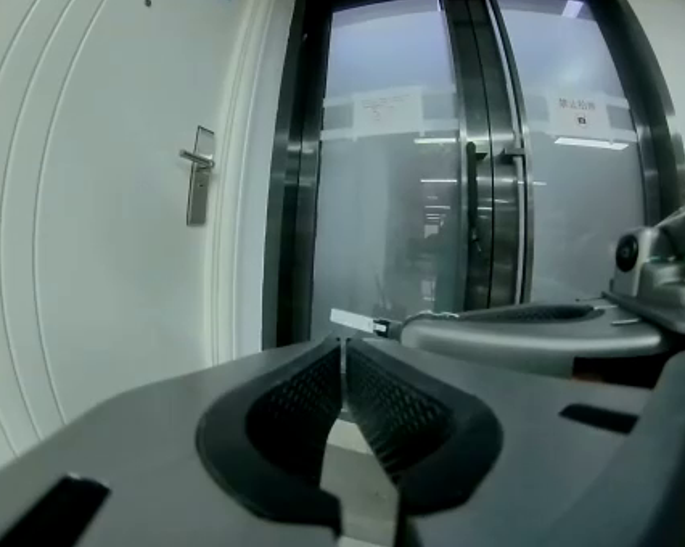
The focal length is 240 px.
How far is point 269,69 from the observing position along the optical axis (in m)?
0.82

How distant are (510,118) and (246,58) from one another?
1.11 meters

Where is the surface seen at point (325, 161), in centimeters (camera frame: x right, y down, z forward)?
(-8.0, -51.8, 104.2)

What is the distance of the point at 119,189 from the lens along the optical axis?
46.2cm

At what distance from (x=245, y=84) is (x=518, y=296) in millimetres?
1328

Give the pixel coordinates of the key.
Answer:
(360, 327)

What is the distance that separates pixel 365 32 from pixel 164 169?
3.886ft

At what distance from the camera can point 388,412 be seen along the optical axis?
0.285ft

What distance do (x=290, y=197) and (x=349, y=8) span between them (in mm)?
1172

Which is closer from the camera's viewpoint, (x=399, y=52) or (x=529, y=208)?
(x=529, y=208)

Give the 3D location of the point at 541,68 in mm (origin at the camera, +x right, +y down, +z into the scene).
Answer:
(837, -789, 595)

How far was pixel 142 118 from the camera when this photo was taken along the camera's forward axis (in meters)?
0.45

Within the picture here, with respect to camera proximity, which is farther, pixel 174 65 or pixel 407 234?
pixel 407 234

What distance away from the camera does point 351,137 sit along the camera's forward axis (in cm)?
98.4

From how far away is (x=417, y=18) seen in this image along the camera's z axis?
76.7 centimetres

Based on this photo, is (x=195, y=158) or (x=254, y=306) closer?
(x=195, y=158)

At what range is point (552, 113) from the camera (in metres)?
0.63

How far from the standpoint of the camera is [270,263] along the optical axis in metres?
1.05
